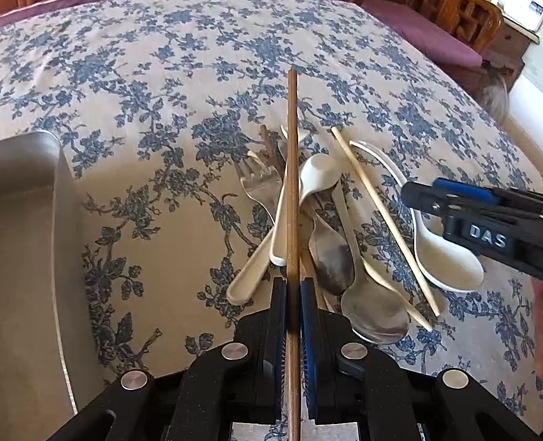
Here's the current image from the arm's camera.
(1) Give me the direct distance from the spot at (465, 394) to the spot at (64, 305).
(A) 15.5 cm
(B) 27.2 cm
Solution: A
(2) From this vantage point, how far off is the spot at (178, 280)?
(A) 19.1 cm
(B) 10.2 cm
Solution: A
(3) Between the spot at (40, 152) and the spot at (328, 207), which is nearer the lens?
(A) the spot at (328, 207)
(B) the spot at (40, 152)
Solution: B
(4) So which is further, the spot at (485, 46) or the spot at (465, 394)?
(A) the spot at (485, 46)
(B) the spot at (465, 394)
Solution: A
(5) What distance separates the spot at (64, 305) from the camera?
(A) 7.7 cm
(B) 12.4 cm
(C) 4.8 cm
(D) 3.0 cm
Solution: B
